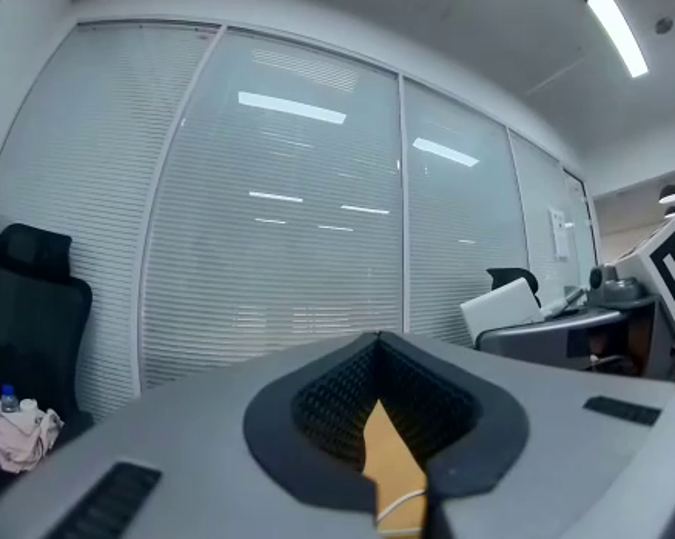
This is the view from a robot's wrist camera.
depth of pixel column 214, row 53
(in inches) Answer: approx. 31.1 inches
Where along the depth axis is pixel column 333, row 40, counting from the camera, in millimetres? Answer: approx. 953 millimetres
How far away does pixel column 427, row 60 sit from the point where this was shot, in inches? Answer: approx. 45.3 inches
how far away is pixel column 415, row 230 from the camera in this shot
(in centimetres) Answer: approx. 104.7 centimetres
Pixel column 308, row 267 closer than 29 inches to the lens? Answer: no
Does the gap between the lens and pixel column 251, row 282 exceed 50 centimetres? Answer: yes
